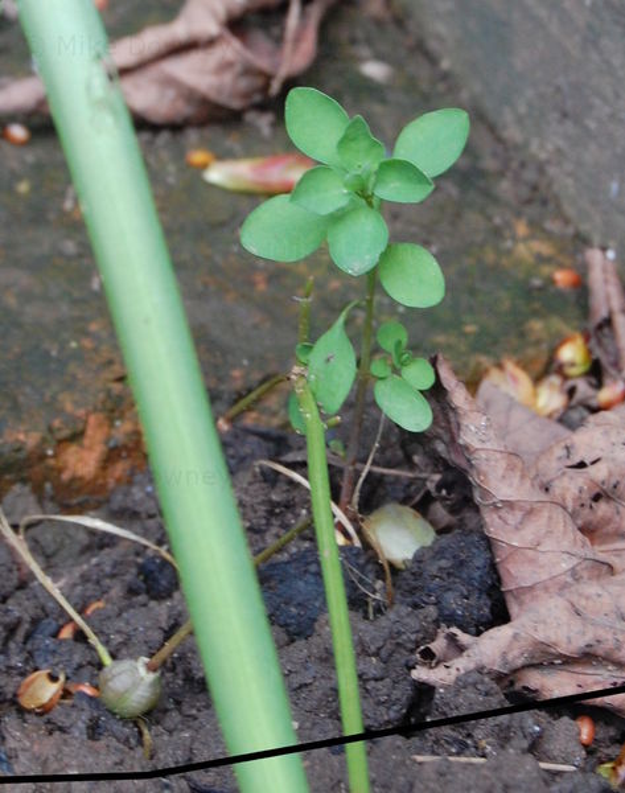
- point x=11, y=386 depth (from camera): 0.319 m.
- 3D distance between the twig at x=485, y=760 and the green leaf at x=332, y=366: 0.063 m.
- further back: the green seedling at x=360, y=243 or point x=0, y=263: Point x=0, y=263.
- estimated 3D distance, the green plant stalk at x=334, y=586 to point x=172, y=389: 0.049 m.
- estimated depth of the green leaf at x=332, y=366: 0.266 m.
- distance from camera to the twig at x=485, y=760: 0.259 m.
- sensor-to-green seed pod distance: 0.269 m.
